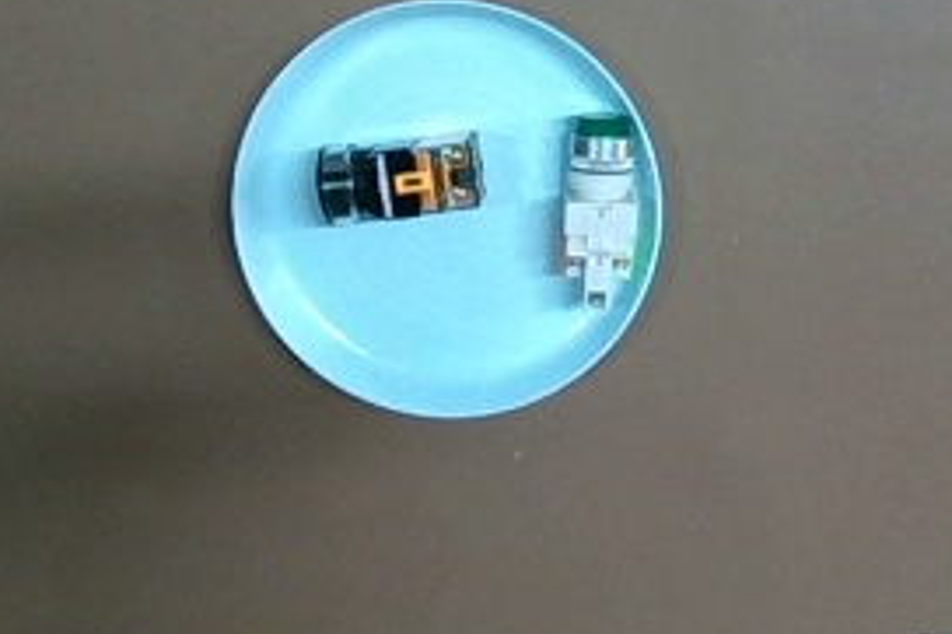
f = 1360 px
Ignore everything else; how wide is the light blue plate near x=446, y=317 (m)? Somewhere near 0.185 metres.
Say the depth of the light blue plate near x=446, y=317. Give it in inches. Roughly 24.0 inches.
